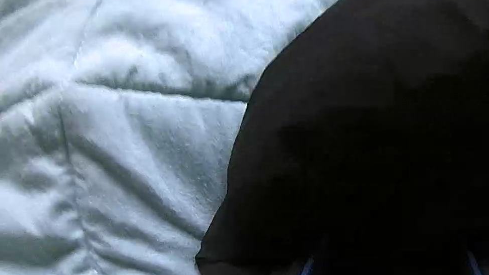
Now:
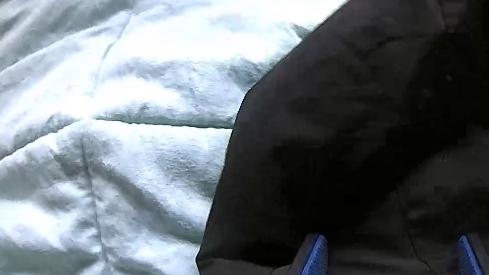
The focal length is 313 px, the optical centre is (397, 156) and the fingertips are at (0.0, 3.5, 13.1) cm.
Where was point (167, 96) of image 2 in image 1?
[160, 59]
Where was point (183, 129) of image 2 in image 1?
[176, 99]
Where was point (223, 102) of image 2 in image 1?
[223, 68]
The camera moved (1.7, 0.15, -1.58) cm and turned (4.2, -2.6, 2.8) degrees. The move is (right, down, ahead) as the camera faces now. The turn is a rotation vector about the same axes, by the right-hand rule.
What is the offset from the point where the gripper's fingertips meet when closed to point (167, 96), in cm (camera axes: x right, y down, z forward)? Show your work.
Same point in image 1: (160, 59)
Lens distortion: noticeable, but triangulation still works here
Corrected for the turn = (160, 59) rotated by (-4.2, 2.6, -2.8) degrees = (182, 97)
Disparity in x = 182 - 167 = 15 px
Pixels from centre = 182 - 397 = -215 px
Depth = (focal length * move right - pixels from centre * move ahead) / disparity = (313 * 1.7 - (-215) * (-1.58)) / 15 = (532.1 - 339.7) / 15 = 192.4 / 15 = 12.8 cm
Right of the camera ≈ -11.9 cm
Down from the camera ≈ -3.1 cm
Offset = (right, down, depth) - fingertips = (-11.9, -3.1, 12.8) - (0.0, 3.5, 13.1) = (-11.9, -6.6, -0.3) cm
Between the fingers? no
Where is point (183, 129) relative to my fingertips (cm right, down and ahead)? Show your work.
Same point in image 1: (176, 99)
Lens distortion: too large to triangulate
Estimated depth ≈ 12.4 cm
Right of the camera ≈ -10.3 cm
Down from the camera ≈ -1.3 cm
Offset = (right, down, depth) - fingertips = (-10.3, -1.3, 12.4) - (0.0, 3.5, 13.1) = (-10.3, -4.8, -0.7) cm
Between the fingers? no
